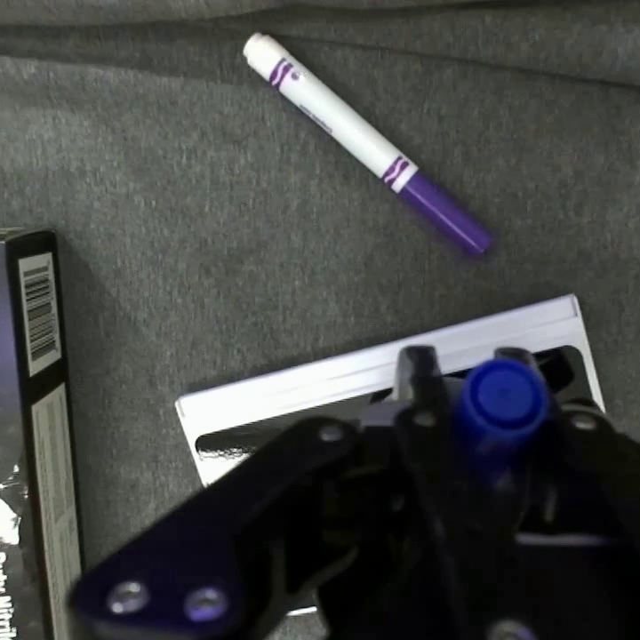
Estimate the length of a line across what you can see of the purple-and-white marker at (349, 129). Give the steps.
Actual span ≈ 13.7 cm
Edges: (248, 40), (486, 250)
Span in pixels = √((486 − 248)² + (250 − 40)²) = 317 px
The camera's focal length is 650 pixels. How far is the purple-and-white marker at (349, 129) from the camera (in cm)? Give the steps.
Depth = focal length × actual span ÷ span in pixels = 650 × 13.7 ÷ 317 = 28.1 cm
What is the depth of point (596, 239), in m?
0.282
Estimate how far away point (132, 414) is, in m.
0.342
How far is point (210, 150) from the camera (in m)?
0.306
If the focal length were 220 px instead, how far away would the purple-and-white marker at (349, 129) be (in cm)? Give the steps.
Depth = focal length × actual span ÷ span in pixels = 220 × 13.7 ÷ 317 = 9.5 cm
